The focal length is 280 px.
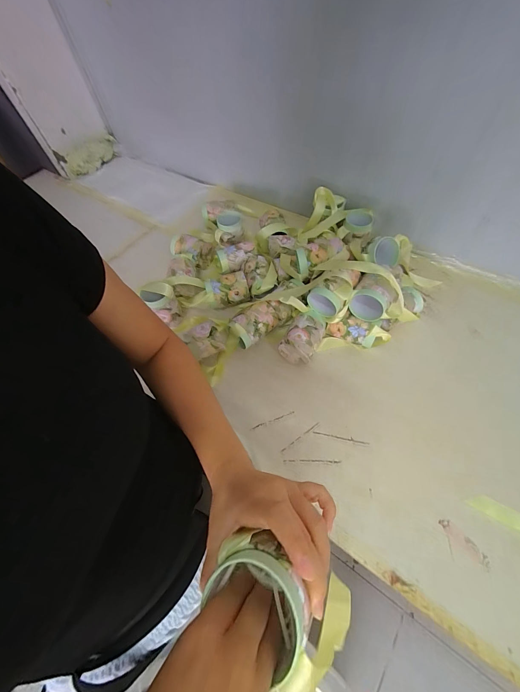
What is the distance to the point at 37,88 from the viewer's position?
34.35 inches

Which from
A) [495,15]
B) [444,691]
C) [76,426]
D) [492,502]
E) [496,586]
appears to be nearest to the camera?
[76,426]

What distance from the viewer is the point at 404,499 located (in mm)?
455

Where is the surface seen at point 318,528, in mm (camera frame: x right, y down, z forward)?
(46, 143, 217)

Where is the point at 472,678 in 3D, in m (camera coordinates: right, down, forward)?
(0.621, 0.971, 0.811)

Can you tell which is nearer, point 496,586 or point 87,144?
point 496,586

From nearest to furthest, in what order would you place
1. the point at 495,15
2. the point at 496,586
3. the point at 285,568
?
1. the point at 285,568
2. the point at 495,15
3. the point at 496,586

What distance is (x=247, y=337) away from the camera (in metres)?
0.570

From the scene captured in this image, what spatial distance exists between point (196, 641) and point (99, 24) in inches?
51.34

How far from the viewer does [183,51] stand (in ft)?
2.063

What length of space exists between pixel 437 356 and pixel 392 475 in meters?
0.253

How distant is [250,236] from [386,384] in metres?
0.512

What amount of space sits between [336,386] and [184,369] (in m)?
0.332

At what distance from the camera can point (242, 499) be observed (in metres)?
0.230

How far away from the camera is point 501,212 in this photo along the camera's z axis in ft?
2.053

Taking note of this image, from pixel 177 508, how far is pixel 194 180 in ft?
3.430

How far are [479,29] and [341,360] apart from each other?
488mm

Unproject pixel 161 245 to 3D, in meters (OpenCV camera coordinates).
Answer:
(-0.301, -0.309, 0.841)

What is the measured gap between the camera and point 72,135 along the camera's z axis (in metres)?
0.975

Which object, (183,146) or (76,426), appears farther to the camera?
(183,146)

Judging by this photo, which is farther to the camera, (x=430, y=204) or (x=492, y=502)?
(x=430, y=204)

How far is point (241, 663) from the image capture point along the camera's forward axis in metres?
0.154

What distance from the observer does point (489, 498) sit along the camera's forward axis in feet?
1.448
